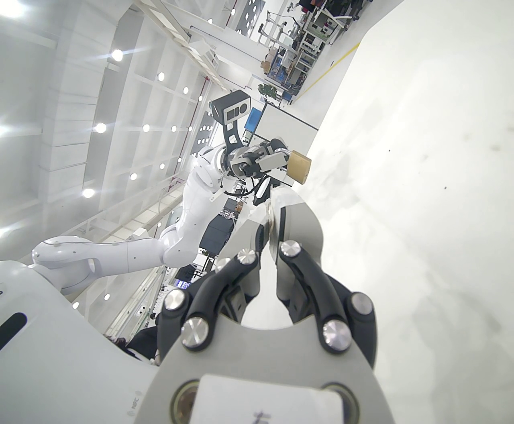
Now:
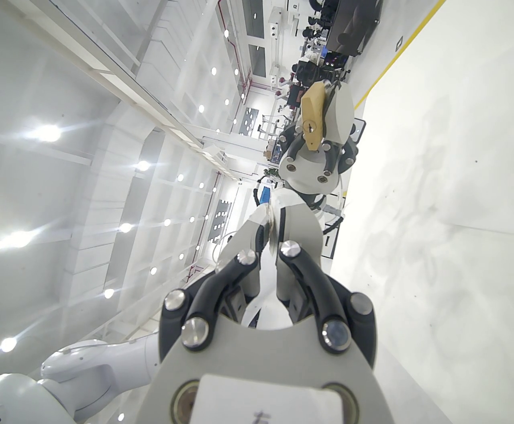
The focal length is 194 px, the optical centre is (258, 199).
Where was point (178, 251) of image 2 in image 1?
[159, 160]
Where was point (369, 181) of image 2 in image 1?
[330, 133]
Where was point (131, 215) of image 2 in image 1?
[106, 114]
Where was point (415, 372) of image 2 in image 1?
hidden
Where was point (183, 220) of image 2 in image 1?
[164, 128]
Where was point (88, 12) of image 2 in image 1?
out of view
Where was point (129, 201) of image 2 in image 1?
[102, 98]
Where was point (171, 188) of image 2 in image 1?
[150, 87]
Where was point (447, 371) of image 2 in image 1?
hidden
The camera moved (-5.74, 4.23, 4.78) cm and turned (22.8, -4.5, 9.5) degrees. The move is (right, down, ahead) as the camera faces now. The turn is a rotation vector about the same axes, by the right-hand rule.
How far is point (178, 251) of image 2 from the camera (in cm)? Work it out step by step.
Same point in image 1: (159, 160)
Lens distortion: small
With the camera's turn undone = (159, 160) rotated by (-22.8, 4.5, -9.5) degrees = (178, 253)
Shift in y = 253 - 251 = 2 px, too small to triangulate
Depth by eye ≈ 557.4 cm
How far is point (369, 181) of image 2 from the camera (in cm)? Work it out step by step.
Same point in image 1: (330, 133)
Lens distortion: small
With the camera's turn undone = (330, 133) rotated by (-22.8, 4.5, -9.5) degrees = (337, 200)
Shift in x = 337 - 369 = -32 px
Pixels from centre = 337 - 258 = 79 px
Depth = (focal length × move right - pixels from centre × move ahead) / shift = (194 × (-5.74) - 79 × 4.78) / (-32) = (-1113.56 - 377.62) / (-32) = -1491.18 / (-32) = 46.6 cm
